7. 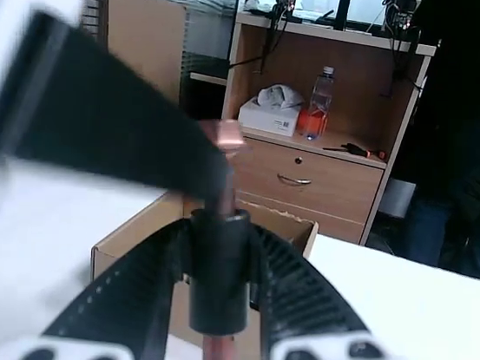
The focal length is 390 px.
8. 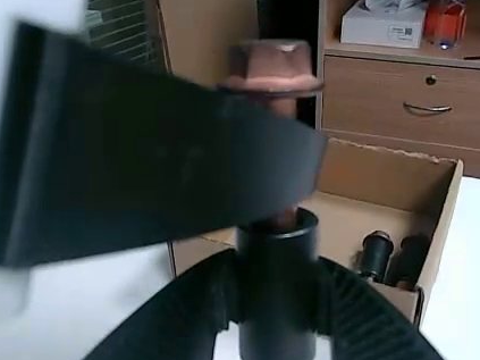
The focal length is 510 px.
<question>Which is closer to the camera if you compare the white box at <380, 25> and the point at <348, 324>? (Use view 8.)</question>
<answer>the point at <348, 324></answer>
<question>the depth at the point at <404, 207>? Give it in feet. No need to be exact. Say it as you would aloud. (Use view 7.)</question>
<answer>seven feet</answer>
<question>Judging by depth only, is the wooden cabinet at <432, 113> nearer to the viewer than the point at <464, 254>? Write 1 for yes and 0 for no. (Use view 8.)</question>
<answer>0</answer>
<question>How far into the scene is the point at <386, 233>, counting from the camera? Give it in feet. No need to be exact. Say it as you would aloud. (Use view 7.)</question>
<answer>seven feet</answer>
